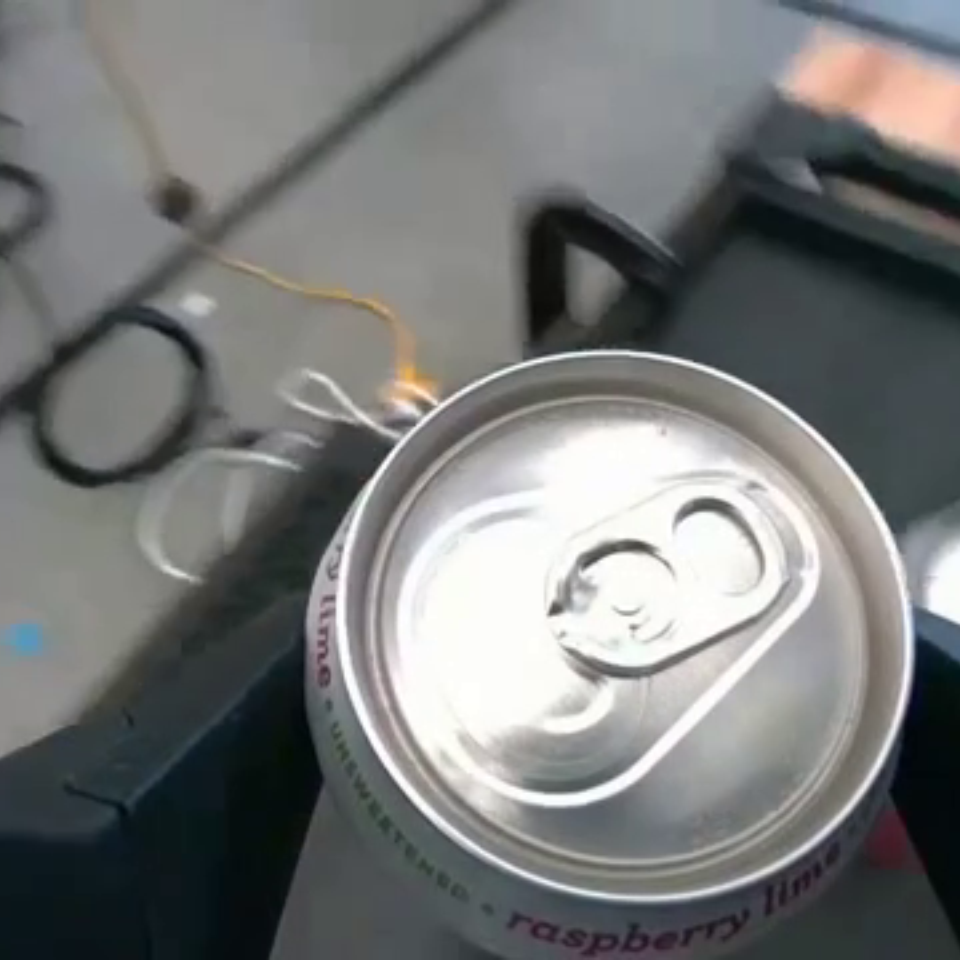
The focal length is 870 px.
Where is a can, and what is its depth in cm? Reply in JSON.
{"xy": [614, 628], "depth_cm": 8.6}
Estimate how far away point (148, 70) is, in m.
1.95
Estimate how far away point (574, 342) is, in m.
0.37
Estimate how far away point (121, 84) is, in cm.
193.2
